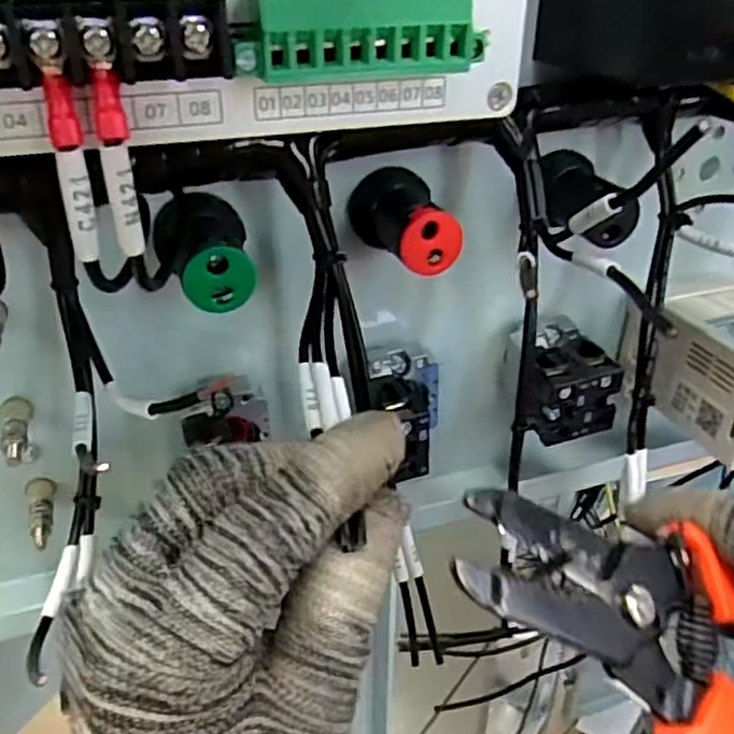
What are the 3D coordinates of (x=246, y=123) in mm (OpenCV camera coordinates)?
(-24, -49, 147)

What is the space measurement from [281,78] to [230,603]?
4.24 inches

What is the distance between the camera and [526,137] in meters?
0.228

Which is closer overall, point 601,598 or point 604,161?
point 601,598

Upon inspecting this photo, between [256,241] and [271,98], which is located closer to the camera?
[271,98]

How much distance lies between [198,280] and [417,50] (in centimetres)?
9.2

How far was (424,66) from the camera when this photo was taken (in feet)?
0.466

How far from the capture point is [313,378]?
7.79 inches

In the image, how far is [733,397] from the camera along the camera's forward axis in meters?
0.271

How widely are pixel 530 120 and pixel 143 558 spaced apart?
170 mm

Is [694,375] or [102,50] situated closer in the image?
[102,50]

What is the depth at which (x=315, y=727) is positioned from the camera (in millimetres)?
171

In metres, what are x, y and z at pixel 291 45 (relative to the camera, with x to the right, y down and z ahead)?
(-0.014, -0.058, 0.131)

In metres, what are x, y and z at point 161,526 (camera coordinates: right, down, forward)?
(-0.048, 0.037, 0.170)

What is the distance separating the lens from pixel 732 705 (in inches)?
6.87

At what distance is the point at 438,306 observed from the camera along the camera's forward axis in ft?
0.915

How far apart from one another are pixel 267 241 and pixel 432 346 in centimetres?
8.1

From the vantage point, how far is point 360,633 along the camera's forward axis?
17.9 cm

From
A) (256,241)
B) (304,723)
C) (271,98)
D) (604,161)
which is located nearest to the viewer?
(271,98)

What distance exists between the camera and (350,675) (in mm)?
176

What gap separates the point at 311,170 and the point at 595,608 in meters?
0.135

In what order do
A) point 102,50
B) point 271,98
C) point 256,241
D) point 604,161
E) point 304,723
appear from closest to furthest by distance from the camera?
point 102,50, point 271,98, point 304,723, point 256,241, point 604,161

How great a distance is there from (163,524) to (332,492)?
42 millimetres
